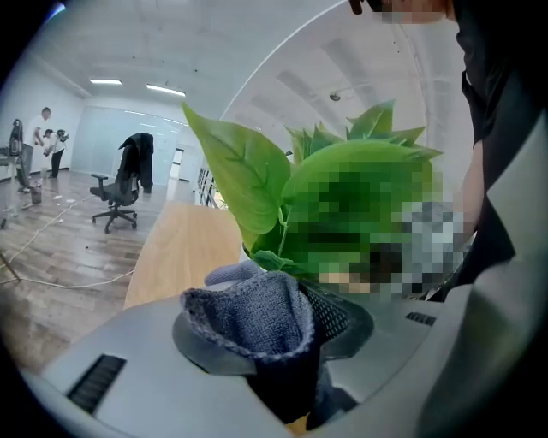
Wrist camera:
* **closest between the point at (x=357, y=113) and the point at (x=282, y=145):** point at (x=357, y=113)
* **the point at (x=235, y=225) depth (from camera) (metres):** 0.51
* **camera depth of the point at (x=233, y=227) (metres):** 0.49
